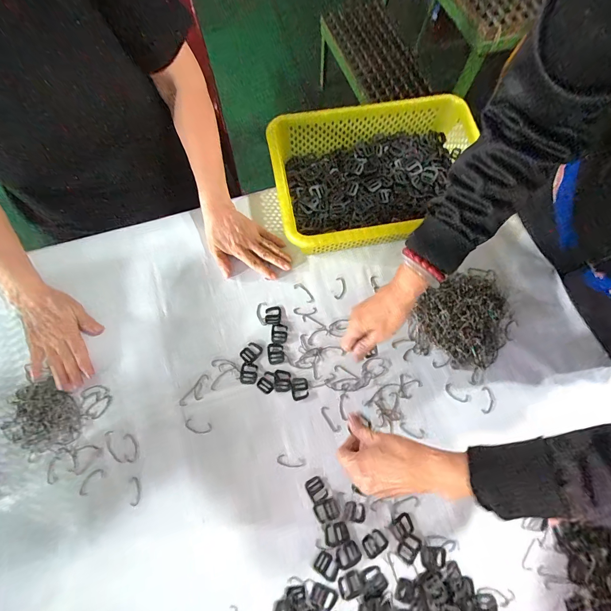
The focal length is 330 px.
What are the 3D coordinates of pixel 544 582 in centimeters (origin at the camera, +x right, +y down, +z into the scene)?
(31.1, 36.1, 43.2)

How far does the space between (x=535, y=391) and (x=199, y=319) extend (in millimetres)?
540

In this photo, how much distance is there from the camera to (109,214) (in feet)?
2.283

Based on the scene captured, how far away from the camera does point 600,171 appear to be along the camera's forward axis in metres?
0.378

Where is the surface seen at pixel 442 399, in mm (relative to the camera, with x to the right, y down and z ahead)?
(210, 144, 510)

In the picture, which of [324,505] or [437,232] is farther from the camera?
[324,505]

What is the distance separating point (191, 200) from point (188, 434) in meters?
0.526

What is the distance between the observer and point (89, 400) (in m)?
0.498

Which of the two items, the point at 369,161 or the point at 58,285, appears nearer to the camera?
the point at 58,285

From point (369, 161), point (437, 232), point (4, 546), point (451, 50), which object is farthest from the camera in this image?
point (451, 50)

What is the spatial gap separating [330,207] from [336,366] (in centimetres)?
27.7

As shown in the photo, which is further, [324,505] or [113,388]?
[113,388]

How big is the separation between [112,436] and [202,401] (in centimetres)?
13.3

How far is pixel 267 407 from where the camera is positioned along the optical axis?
0.495m

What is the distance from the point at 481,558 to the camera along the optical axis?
1.445 feet

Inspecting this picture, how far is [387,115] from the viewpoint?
61.1 centimetres

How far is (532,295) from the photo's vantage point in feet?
1.861

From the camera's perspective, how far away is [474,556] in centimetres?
44.1

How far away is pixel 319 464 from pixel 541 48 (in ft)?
1.665

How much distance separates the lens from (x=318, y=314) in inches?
21.58

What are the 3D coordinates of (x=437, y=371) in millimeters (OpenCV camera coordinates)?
(207, 104, 522)

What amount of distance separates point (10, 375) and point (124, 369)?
0.559 feet

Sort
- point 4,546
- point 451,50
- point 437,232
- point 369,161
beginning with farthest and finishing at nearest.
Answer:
1. point 451,50
2. point 369,161
3. point 4,546
4. point 437,232
